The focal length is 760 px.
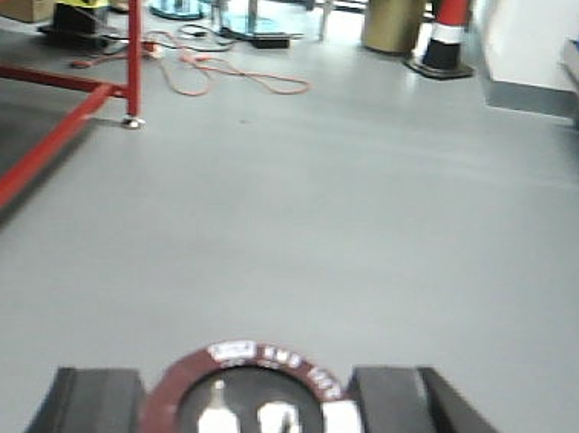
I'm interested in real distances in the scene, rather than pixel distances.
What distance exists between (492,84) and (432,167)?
28.83 inches

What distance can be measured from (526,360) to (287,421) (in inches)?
71.10

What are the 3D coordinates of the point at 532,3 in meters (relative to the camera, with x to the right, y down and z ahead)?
(0.927, -0.818, 2.974)

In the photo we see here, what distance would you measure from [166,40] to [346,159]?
1295 mm

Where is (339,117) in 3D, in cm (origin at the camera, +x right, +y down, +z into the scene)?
(19.0, -38.1, 289.7)

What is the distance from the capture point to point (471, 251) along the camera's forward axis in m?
2.177

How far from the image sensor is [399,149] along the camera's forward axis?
8.871 ft

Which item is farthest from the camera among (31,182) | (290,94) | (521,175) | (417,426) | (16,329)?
(290,94)

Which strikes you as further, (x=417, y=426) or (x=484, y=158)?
(x=484, y=158)

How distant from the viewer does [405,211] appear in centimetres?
232.7

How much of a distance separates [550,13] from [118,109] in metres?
1.685

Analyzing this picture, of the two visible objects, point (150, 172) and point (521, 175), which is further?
point (521, 175)

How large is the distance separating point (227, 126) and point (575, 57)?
1.257 meters

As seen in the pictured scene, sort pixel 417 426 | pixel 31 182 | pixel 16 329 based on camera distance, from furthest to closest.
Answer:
pixel 31 182
pixel 16 329
pixel 417 426

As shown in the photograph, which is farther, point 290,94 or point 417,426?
point 290,94

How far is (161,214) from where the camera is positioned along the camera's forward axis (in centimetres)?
214.6

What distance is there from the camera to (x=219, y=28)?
3587mm

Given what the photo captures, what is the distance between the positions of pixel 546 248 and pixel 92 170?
54.21 inches

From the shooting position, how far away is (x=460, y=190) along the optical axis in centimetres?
248.5

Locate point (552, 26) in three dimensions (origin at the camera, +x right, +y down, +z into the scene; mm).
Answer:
(1011, -735, 2999)

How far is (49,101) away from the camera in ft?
8.899

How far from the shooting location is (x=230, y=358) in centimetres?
10.9

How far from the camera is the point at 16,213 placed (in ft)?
6.774
